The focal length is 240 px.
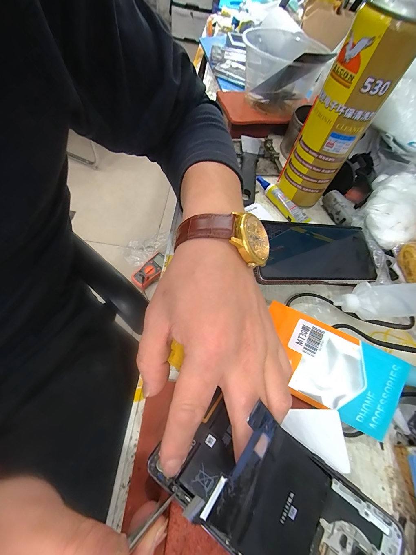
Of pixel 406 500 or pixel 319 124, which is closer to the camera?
pixel 406 500

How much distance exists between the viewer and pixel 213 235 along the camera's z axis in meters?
0.17

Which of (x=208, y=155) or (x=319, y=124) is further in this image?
(x=319, y=124)

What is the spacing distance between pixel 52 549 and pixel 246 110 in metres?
0.56

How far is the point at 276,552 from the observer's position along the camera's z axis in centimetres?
13.3

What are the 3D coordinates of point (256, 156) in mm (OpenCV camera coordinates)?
(78, -194, 392)

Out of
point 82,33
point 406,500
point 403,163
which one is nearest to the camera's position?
point 82,33

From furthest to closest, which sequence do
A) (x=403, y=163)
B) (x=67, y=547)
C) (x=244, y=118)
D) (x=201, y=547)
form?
1. (x=244, y=118)
2. (x=403, y=163)
3. (x=201, y=547)
4. (x=67, y=547)

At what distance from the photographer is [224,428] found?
0.17 metres

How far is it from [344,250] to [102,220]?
4.332 ft

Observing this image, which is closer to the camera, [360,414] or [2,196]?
[2,196]

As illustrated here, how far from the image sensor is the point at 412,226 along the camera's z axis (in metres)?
0.30

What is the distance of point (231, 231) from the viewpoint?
0.556 feet

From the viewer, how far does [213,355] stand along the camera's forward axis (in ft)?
0.44

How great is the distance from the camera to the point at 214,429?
0.17 meters

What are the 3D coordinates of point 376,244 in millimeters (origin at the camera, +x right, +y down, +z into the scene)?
(212, -42, 306)

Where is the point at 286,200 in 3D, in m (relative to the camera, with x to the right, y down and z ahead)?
(0.111, -0.109, 0.344)

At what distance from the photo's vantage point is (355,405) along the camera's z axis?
0.21 m

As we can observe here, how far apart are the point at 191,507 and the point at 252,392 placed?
0.199 ft

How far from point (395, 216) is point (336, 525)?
31.3 cm

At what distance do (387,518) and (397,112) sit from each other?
44.0cm

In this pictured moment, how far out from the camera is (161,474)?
156 millimetres

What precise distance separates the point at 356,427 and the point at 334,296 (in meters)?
0.14
